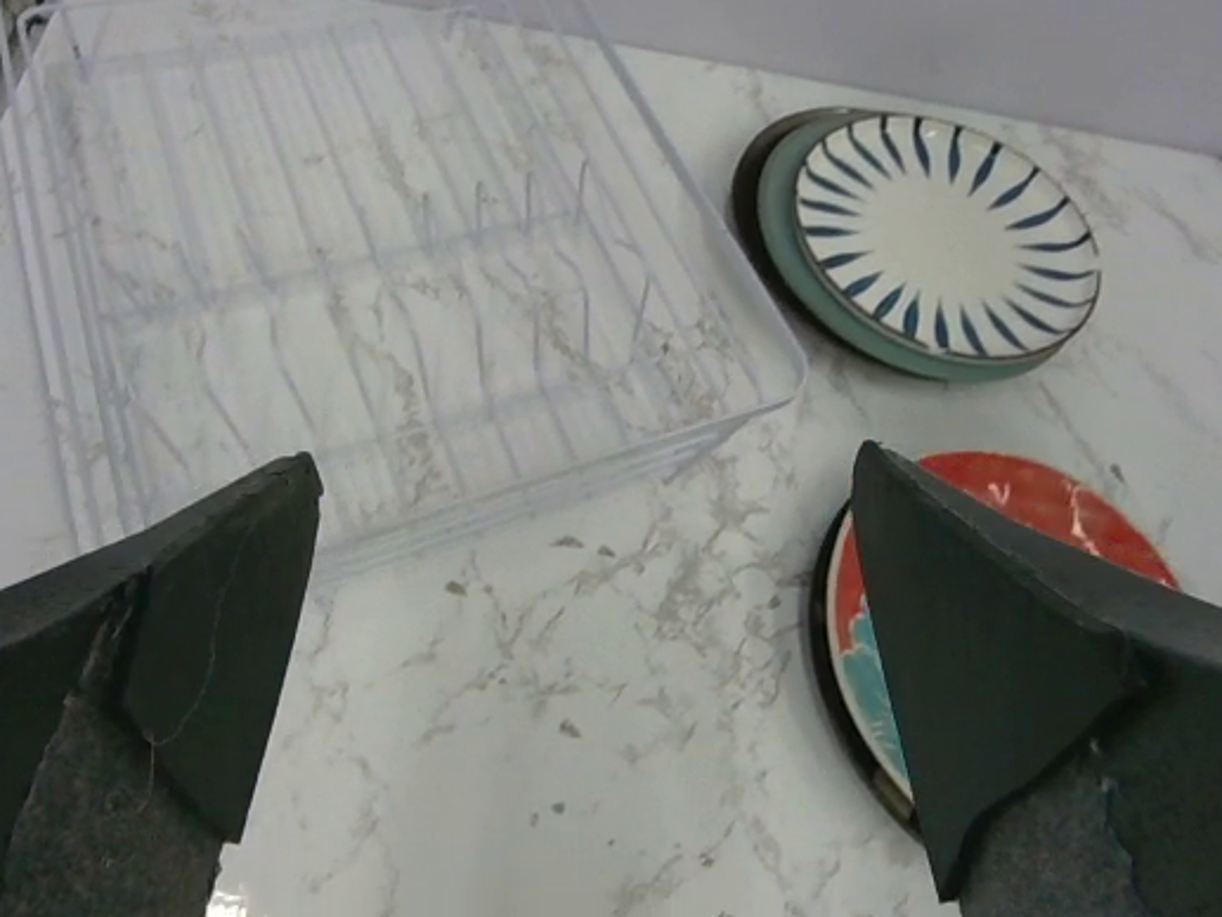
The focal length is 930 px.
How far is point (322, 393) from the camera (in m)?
0.491
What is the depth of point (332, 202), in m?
0.558
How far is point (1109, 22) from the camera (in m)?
0.670
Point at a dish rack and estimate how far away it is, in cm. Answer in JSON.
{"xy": [355, 209], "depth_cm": 55.9}
